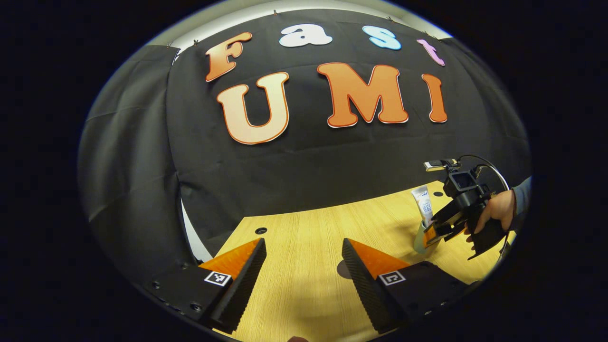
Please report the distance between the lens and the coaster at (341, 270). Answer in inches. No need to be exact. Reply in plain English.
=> The coaster at (341, 270) lies at roughly 14 in from the camera.
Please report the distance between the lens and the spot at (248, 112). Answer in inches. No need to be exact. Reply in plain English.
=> The spot at (248, 112) lies at roughly 23 in from the camera.
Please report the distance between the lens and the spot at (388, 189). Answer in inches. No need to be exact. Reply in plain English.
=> The spot at (388, 189) lies at roughly 29 in from the camera.
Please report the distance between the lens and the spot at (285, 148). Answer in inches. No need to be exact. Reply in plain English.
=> The spot at (285, 148) lies at roughly 25 in from the camera.
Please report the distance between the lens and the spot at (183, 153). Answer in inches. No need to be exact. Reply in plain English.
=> The spot at (183, 153) lies at roughly 22 in from the camera.
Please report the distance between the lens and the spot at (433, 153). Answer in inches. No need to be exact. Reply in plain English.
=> The spot at (433, 153) lies at roughly 26 in from the camera.
